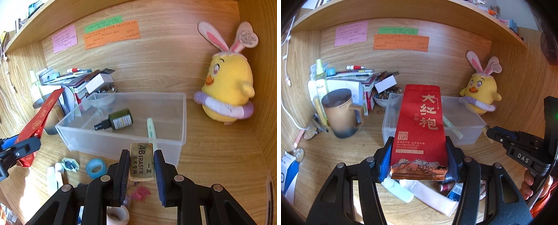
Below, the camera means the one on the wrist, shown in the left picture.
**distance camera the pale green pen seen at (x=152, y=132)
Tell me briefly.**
26.6 centimeters, roughly.

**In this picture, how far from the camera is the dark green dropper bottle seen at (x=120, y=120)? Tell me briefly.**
29.6 centimeters from the camera.

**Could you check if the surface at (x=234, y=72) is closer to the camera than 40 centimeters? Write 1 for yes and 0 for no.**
1

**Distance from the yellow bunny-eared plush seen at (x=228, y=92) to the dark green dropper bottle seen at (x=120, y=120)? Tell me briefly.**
The distance is about 24.8 centimeters.

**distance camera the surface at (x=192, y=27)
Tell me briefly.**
That's 28.5 centimeters.

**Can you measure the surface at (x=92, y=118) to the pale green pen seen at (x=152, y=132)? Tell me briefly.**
About 18.5 centimeters, straight-line.

